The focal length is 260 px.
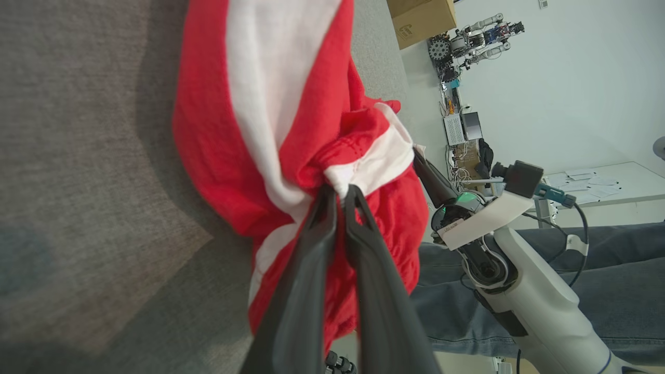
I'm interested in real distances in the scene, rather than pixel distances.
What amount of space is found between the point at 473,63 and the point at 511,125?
785mm

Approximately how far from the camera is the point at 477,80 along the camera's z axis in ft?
8.917

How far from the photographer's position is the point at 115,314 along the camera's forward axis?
0.231 ft

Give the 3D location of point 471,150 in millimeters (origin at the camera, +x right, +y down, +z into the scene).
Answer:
(1369, -285, 2466)

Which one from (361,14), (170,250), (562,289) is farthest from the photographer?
(361,14)

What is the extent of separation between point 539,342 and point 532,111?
124.57 inches

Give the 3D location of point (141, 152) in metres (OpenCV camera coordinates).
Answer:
(-0.061, -0.009, 0.079)

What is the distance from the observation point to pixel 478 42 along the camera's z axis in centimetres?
247.7

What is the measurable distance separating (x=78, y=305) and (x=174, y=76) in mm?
78

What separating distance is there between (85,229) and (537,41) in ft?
11.548

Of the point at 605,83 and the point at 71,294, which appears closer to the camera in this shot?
the point at 71,294

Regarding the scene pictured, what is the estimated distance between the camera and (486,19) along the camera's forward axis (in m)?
2.461

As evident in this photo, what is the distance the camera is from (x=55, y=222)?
0.201 ft

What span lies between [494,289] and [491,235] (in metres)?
0.051

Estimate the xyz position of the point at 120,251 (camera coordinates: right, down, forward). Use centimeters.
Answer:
(-6.3, 2.1, 7.3)

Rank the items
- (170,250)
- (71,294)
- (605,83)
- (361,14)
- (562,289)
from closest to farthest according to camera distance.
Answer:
(71,294) < (170,250) < (562,289) < (361,14) < (605,83)

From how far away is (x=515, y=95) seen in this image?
2.605m

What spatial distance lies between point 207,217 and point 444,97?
9.893ft

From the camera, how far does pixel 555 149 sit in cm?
256.4

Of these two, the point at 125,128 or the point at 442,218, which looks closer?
the point at 125,128

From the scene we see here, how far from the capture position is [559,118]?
2.502 meters

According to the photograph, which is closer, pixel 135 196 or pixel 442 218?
pixel 135 196

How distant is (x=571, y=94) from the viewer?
2.430 metres
